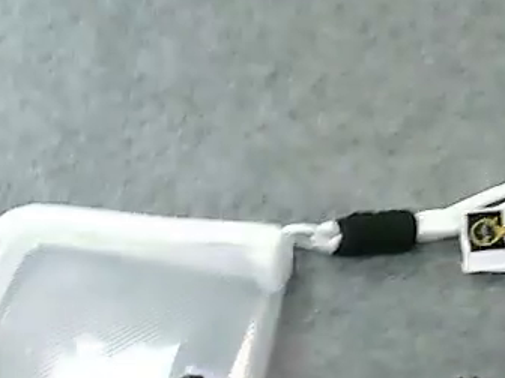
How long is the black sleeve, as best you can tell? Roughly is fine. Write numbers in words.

three centimetres

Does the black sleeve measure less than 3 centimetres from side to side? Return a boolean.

true

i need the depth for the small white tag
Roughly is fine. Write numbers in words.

twenty-six centimetres

